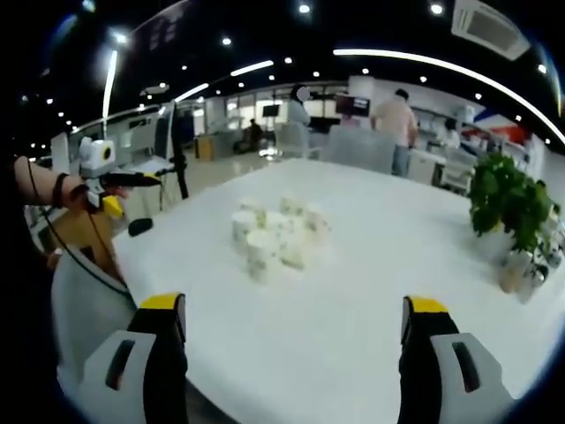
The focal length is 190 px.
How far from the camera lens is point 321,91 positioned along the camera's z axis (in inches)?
193.99

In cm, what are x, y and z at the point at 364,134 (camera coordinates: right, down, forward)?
(44.4, -50.0, 102.7)

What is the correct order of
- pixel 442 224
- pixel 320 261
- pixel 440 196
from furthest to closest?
pixel 440 196
pixel 442 224
pixel 320 261

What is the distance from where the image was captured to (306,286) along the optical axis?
319 millimetres

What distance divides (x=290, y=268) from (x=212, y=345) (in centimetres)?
20.8

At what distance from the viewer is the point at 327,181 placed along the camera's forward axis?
0.837 metres

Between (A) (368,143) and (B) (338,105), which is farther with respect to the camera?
(B) (338,105)

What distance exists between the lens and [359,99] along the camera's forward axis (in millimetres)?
2519

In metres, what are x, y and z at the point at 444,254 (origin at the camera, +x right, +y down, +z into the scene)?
(0.401, 0.104, 0.367)

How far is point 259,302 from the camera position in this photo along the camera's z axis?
0.935ft

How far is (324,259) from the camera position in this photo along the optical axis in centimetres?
38.3

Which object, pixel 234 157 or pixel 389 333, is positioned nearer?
pixel 389 333

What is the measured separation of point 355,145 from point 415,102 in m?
4.427

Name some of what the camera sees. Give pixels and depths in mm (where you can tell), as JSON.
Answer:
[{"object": "table", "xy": [353, 327], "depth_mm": 239}, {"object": "cups", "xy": [274, 234]}]

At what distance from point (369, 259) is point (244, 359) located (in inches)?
12.36

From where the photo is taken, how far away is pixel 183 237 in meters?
0.440

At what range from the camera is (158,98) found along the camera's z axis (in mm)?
3771

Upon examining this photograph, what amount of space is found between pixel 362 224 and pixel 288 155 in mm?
1988
